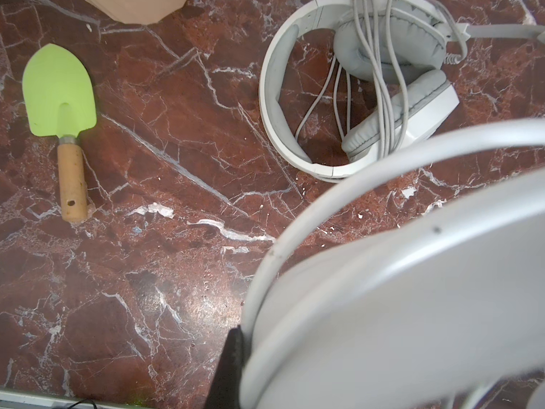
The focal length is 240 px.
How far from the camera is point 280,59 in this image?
0.900ft

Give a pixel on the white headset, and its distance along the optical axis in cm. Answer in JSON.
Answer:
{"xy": [442, 114], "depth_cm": 25.0}

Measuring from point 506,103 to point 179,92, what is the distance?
0.47 metres

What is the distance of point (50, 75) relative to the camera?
253mm

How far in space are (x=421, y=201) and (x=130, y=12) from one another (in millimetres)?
428

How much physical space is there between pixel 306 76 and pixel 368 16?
9.1cm

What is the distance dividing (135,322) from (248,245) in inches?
6.64

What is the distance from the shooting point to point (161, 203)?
29.0 centimetres

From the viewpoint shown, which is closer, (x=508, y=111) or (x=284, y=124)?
(x=284, y=124)

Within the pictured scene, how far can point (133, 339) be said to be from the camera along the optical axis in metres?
0.29

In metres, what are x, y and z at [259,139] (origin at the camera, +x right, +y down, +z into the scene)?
(-0.019, -0.079, 0.313)

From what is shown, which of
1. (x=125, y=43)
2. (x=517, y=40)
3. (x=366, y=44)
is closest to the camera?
(x=366, y=44)

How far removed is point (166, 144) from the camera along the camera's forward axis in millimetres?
289

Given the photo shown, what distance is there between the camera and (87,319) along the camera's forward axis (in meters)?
0.28

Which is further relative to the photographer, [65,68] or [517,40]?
[517,40]

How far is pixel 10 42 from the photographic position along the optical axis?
0.818 feet

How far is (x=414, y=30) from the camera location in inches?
9.53

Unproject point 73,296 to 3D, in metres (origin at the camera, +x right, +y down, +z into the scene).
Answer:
(-0.243, 0.105, 0.273)
